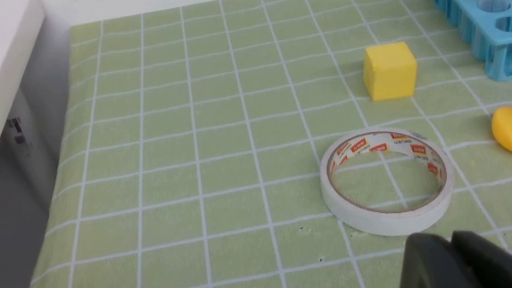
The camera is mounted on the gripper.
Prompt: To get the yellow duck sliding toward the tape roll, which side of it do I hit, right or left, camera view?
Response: right

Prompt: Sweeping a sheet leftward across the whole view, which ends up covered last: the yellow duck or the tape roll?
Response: the tape roll

